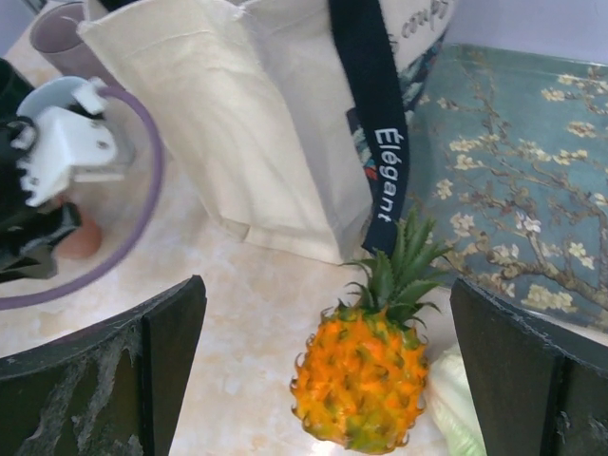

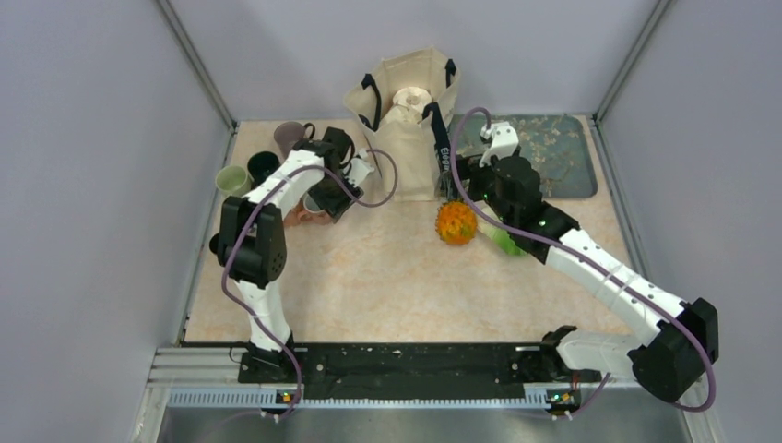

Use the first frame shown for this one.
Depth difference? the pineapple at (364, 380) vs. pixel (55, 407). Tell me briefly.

It's 20.6 cm farther away.

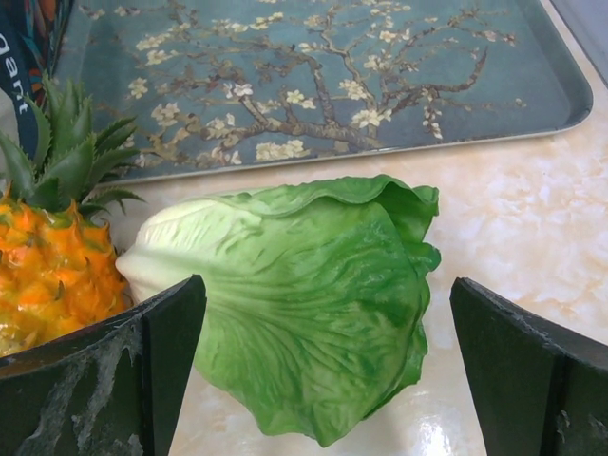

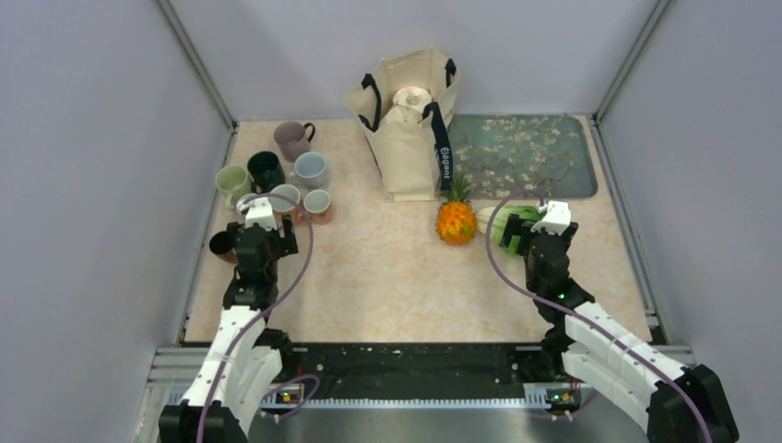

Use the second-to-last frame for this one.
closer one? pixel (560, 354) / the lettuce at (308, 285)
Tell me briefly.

Pixel (560, 354) is nearer.

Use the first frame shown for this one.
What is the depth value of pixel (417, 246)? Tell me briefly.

Looks like 34.2 cm.

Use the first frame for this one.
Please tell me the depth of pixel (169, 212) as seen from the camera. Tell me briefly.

Around 48.9 cm.

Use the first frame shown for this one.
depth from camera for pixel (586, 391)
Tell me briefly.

Roughly 6.6 cm.

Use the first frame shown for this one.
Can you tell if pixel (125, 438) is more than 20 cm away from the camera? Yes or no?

no

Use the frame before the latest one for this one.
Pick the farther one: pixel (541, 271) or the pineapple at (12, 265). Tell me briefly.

Pixel (541, 271) is further.

